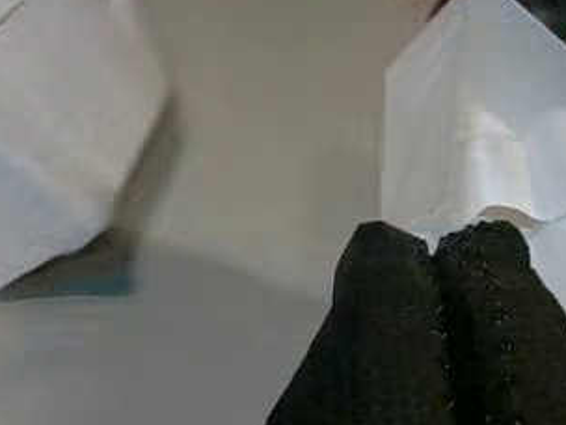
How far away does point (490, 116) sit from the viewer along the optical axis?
145 mm

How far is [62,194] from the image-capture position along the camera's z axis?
0.594ft

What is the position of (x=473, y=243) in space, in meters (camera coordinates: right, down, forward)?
(0.022, 0.004, 0.086)

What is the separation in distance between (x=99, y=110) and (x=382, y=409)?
0.173 m

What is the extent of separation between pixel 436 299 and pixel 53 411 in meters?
0.114

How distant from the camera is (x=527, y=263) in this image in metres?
0.083

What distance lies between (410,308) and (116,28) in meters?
0.210

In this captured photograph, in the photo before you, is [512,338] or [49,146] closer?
[512,338]

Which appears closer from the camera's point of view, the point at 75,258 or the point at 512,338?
the point at 512,338

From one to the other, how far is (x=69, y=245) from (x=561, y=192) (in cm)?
11.4

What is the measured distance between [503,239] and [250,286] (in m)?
0.150

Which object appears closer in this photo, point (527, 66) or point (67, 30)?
point (527, 66)

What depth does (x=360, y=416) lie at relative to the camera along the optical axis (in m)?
0.060

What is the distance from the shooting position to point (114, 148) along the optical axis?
210 mm

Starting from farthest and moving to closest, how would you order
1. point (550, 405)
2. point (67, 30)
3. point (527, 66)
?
point (67, 30) → point (527, 66) → point (550, 405)

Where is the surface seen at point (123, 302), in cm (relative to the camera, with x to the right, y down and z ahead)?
(-4.1, 2.3, 20.3)

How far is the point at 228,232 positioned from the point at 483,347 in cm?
18.6

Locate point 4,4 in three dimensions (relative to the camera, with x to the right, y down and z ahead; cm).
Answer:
(-7.5, -5.7, 21.4)

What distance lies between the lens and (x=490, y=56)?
0.521 feet

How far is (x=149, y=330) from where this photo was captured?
0.646 feet

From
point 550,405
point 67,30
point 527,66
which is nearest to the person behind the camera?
point 550,405

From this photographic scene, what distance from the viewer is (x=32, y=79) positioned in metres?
0.200

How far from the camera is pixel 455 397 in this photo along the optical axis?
6.9 centimetres
